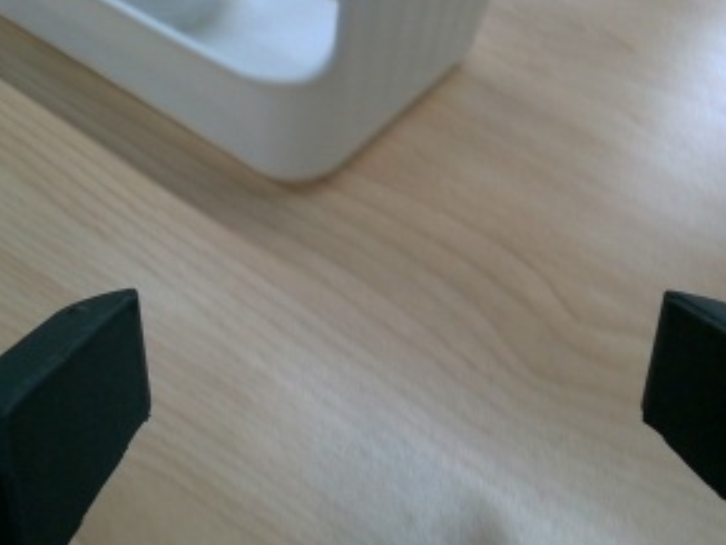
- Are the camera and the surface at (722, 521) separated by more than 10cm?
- Yes.
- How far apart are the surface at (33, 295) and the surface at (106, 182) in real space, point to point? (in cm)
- 4.9cm.
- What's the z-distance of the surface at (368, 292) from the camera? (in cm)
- 17.1cm.
